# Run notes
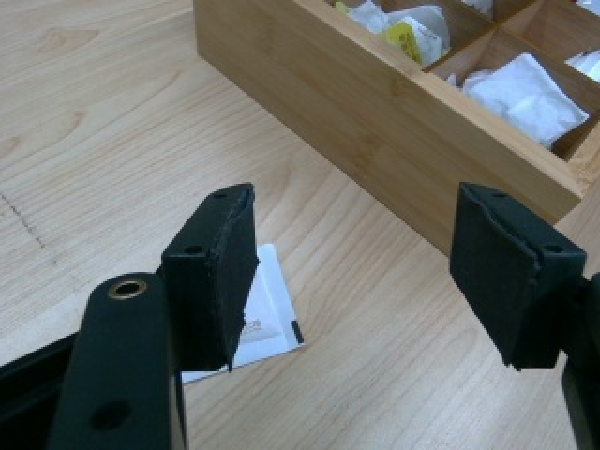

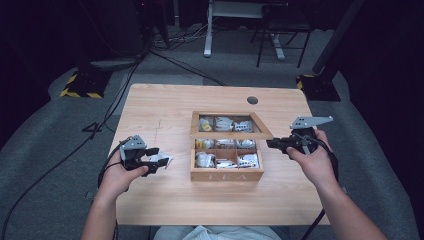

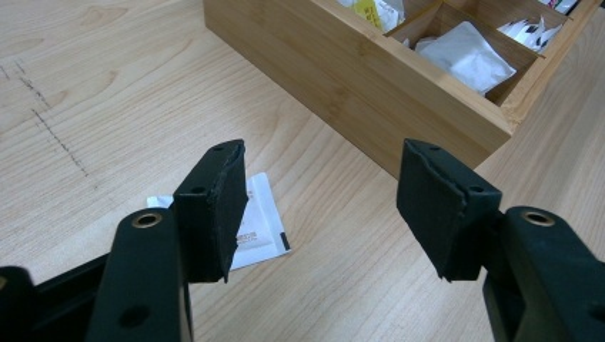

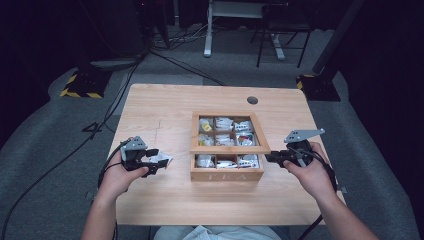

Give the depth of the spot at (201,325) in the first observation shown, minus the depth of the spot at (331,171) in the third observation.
-12.3 centimetres
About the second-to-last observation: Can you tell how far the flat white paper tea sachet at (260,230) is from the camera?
17.3 centimetres
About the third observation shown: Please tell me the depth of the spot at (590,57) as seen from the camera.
34.4 centimetres
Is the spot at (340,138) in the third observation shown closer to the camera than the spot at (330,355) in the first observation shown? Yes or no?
no
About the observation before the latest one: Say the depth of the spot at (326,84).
20.2 centimetres
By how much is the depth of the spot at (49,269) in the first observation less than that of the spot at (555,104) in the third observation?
10.5 centimetres
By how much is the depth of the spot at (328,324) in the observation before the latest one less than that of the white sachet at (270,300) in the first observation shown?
2.8 centimetres
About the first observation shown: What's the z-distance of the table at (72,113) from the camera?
23.1 centimetres
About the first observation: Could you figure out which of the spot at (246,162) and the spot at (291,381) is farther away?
the spot at (246,162)
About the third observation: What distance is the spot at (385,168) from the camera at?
20.9 centimetres
